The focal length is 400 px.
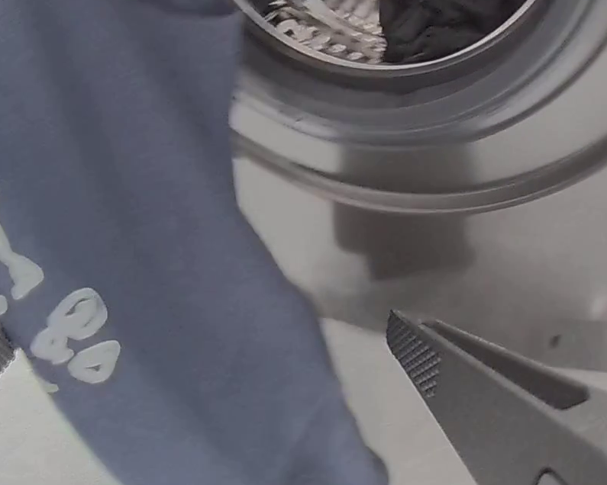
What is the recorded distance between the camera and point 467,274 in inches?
14.53

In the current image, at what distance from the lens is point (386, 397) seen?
1.528 feet

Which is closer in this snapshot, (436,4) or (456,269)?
(436,4)

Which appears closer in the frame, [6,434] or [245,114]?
[245,114]

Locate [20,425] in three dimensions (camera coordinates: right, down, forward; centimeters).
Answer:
(-41.8, 32.9, 53.6)

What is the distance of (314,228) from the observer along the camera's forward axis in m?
0.43

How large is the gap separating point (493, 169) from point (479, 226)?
5.7cm

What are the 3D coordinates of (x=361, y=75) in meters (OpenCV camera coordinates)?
(0.054, -0.138, 0.323)

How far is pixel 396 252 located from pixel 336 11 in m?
0.35

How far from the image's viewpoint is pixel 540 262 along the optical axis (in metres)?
0.32

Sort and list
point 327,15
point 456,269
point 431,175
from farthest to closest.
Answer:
point 327,15, point 456,269, point 431,175

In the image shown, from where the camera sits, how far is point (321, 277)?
0.49 m

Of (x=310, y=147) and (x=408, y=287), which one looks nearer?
(x=310, y=147)

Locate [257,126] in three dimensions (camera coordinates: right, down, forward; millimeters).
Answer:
(-39, -104, 350)

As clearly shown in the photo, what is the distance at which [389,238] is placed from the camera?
1.252 ft

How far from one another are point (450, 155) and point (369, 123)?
0.06 meters

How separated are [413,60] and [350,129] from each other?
0.311 feet

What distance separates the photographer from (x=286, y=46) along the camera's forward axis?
13.10 inches

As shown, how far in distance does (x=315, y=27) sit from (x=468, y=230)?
369 mm

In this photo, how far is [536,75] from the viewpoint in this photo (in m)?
0.20

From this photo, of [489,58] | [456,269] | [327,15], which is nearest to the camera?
[489,58]

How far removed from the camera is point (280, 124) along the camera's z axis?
33.4 cm

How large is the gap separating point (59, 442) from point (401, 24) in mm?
682
